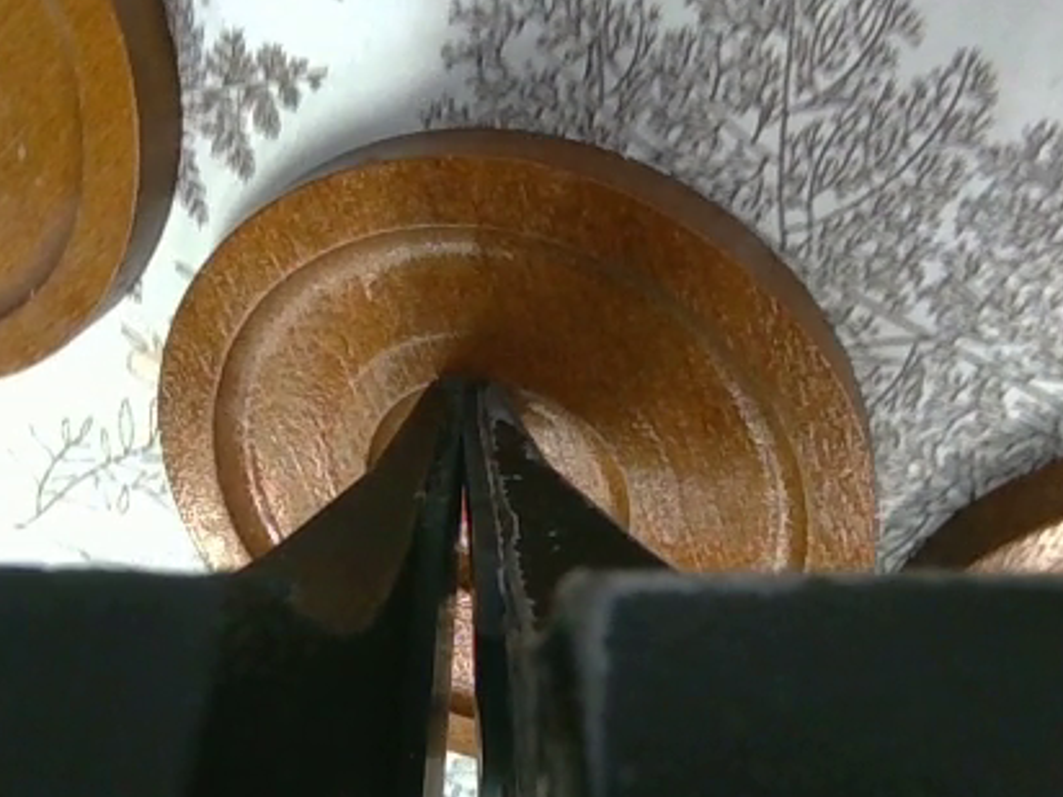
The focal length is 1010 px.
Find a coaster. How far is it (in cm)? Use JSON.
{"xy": [677, 372], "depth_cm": 13.3}
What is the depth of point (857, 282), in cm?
13.2
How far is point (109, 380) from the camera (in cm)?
17.8
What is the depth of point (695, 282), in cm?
12.7
